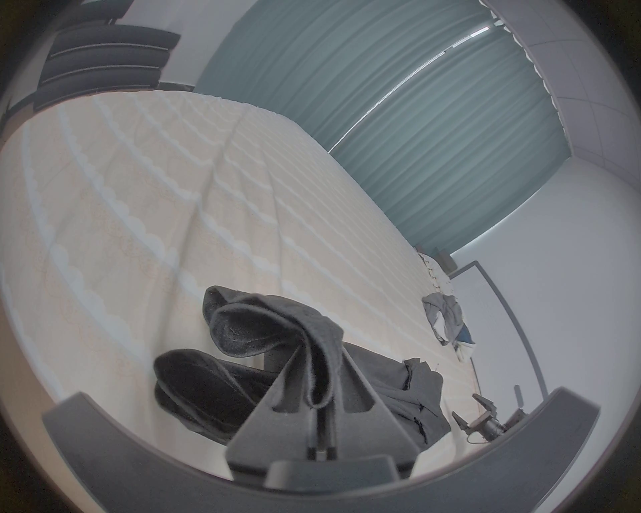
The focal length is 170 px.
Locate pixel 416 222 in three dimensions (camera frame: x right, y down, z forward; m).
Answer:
(0.984, -0.347, 1.610)

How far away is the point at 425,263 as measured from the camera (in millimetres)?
1400

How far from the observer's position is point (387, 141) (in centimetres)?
124.3

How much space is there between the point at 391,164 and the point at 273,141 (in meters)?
1.237

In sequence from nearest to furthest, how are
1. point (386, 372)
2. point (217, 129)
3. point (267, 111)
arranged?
point (386, 372) → point (217, 129) → point (267, 111)

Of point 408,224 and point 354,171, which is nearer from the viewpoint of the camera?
point 354,171

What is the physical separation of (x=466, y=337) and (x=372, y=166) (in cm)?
144.3

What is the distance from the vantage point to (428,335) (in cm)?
51.9

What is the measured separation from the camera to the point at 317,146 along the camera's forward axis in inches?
40.27

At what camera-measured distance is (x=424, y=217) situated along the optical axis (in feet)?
5.108

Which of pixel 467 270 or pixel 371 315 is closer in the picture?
pixel 371 315

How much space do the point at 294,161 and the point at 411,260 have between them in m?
0.901

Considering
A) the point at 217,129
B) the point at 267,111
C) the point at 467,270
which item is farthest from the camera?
the point at 467,270

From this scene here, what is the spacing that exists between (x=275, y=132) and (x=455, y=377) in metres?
1.242

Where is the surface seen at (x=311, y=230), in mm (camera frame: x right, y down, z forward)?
(-17, -51, 340)

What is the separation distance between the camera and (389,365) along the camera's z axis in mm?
254

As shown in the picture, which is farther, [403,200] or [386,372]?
[403,200]

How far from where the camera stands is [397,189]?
1.464 meters

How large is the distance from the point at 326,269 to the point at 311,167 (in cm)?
46.3

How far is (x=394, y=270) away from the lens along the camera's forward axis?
613mm

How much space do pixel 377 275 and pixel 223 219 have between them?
389 mm

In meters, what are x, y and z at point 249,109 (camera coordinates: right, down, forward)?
(-0.283, -0.596, 0.538)

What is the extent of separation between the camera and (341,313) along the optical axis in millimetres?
268
